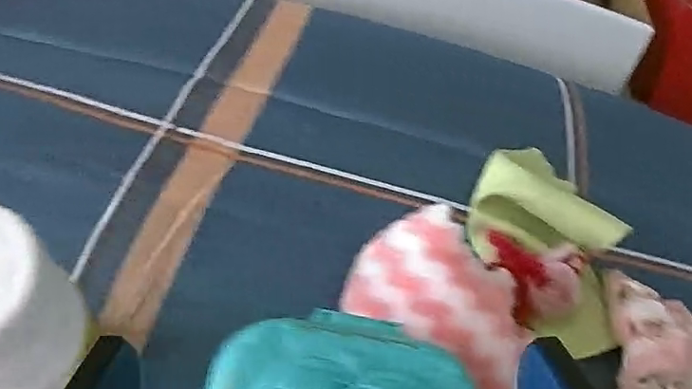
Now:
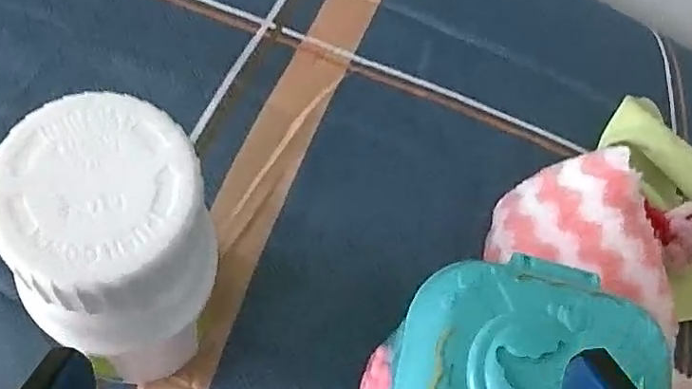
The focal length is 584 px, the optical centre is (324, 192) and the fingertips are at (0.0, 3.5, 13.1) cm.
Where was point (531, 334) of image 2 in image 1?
[312, 378]
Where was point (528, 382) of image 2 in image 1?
out of view
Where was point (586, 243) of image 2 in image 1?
[412, 296]
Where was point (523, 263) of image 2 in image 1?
[323, 318]
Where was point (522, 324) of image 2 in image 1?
[304, 369]
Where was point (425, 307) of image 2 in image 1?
[221, 359]
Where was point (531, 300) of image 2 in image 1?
[318, 349]
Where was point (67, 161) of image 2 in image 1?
out of view
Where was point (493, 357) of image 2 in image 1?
out of view
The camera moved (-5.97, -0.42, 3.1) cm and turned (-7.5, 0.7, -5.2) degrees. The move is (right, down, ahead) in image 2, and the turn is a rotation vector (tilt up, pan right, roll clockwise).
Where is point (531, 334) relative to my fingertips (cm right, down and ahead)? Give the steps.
In image 1: (312, 378)
Lens distortion: noticeable, but triangulation still works here
Corrected for the turn = (312, 378) rotated by (7.5, -0.7, 5.2) degrees = (292, 295)
Parallax in x = 292 − 531 = -239 px
Pixels from centre = 292 − 324 = -32 px
Depth = (focal length × move right − pixels from centre × move ahead) ÷ parallax = (584 × (-5.97) − (-32) × 3.1) ÷ (-239) = (-3486.48 − (-99.2)) ÷ (-239) = -3387.28 ÷ (-239) = 14.2 cm
Right of the camera ≈ 5.4 cm
Down from the camera ≈ 3.7 cm
From the fingertips = (right, down, depth) − fingertips = (5.4, 3.7, 14.2) − (0.0, 3.5, 13.1) = (5.4, 0.2, 1.1) cm
Between the fingers? no
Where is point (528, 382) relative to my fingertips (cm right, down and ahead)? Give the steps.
In image 1: out of view, so can't triangulate
Depth ≈ 12.7 cm
Right of the camera ≈ 4.8 cm
Down from the camera ≈ 4.5 cm
From the fingertips = (right, down, depth) − fingertips = (4.8, 4.5, 12.7) − (0.0, 3.5, 13.1) = (4.8, 1.0, -0.4) cm
Between the fingers? maybe
